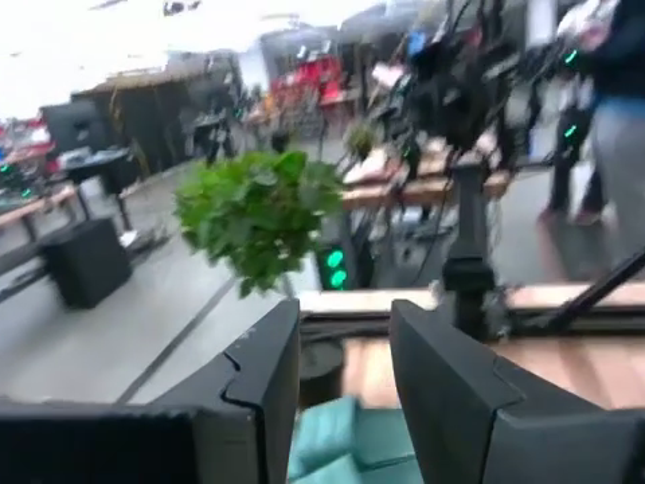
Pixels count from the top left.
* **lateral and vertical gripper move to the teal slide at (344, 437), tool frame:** 2.5 cm to the right and 32.3 cm down
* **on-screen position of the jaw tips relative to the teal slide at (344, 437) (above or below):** above
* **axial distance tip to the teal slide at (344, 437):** 29.8 cm
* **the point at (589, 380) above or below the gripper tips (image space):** below
